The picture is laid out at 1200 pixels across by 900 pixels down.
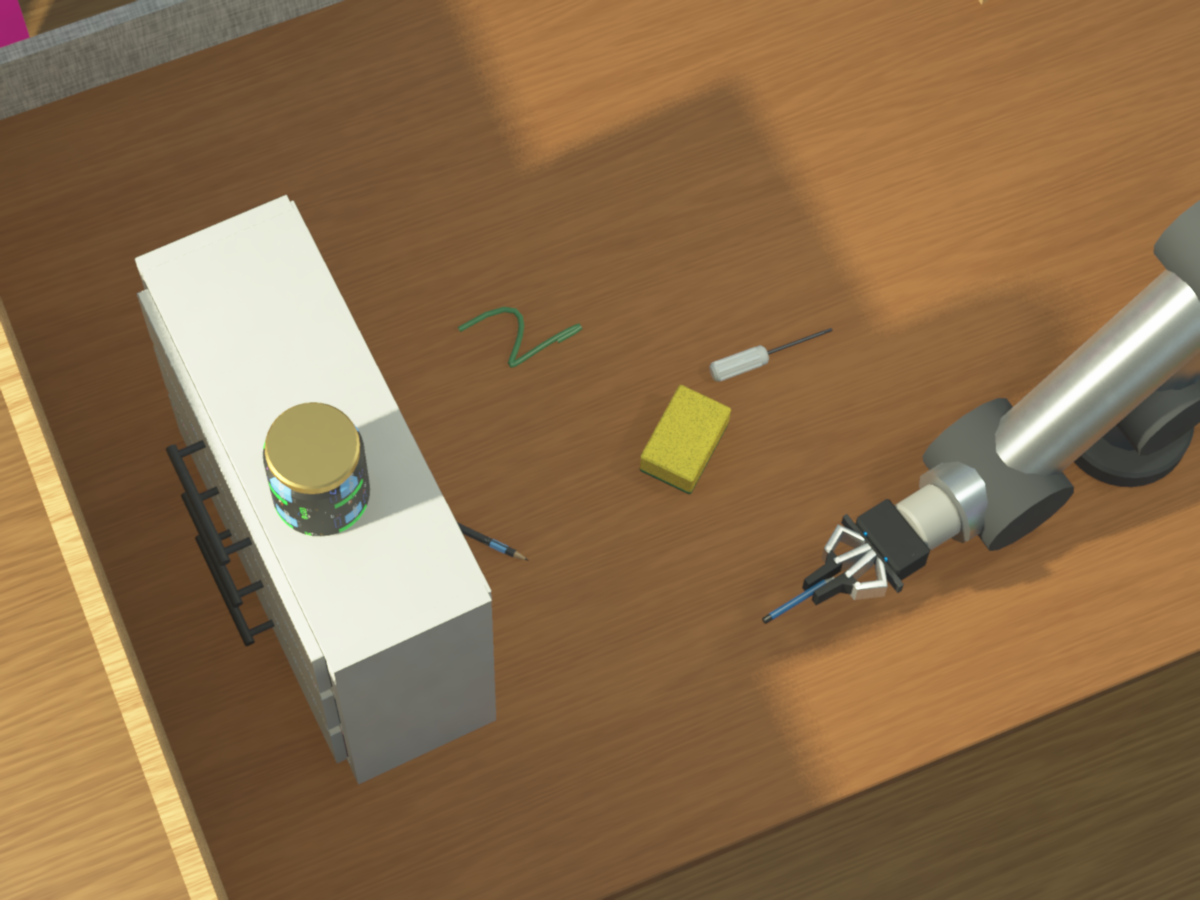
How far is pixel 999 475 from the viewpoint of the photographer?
8.871ft

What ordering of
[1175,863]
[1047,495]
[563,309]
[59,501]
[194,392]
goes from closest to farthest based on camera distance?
[59,501]
[194,392]
[1047,495]
[563,309]
[1175,863]

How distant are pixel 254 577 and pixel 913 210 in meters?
0.851

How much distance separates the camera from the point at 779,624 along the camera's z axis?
2.791 metres

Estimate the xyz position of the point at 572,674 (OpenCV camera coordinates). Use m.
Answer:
(-0.028, 0.231, 2.765)

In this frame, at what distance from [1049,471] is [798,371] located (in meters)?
0.328

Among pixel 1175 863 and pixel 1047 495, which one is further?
pixel 1175 863

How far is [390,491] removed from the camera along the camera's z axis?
7.996 ft

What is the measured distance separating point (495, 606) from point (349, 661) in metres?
0.433

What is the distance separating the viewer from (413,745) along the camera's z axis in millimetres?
2685

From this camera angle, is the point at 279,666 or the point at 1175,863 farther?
the point at 1175,863

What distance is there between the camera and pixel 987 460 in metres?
2.710

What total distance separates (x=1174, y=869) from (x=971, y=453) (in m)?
1.045

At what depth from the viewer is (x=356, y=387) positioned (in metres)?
2.475

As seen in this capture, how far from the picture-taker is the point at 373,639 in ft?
7.817

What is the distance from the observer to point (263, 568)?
2484mm

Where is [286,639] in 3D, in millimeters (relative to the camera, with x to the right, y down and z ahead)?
(-306, 185, 2617)
